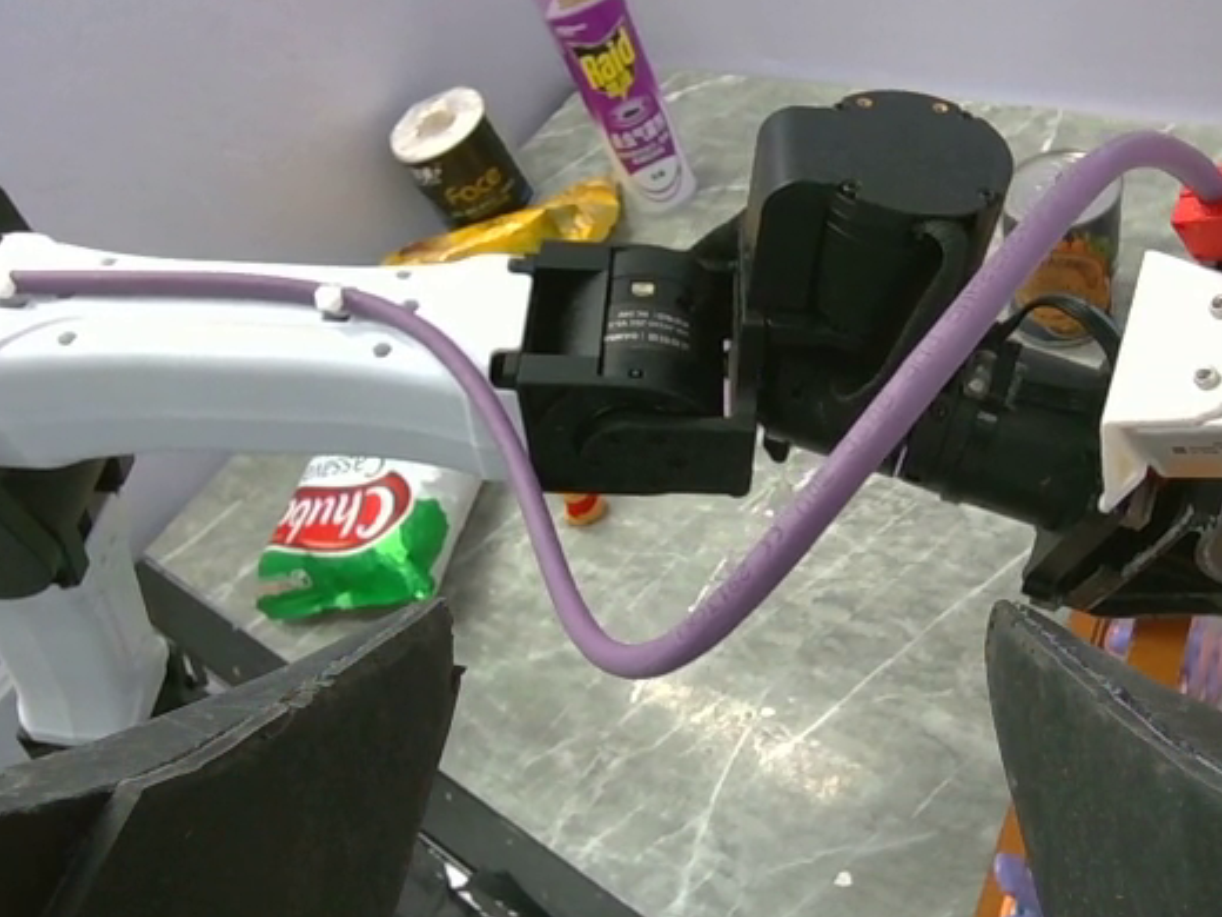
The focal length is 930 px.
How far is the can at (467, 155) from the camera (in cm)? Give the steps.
Actual span ≈ 8.6 cm
Edge pixels: (419, 182), (500, 138)
Apparent span = sqrt((500 - 419)^2 + (182 - 138)^2) = 92 px
Depth = focal length * actual span / apparent span = 930 * 8.6 / 92 = 86.9 cm
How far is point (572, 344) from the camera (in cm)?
29.0
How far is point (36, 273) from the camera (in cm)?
28.8
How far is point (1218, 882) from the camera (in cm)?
7.4
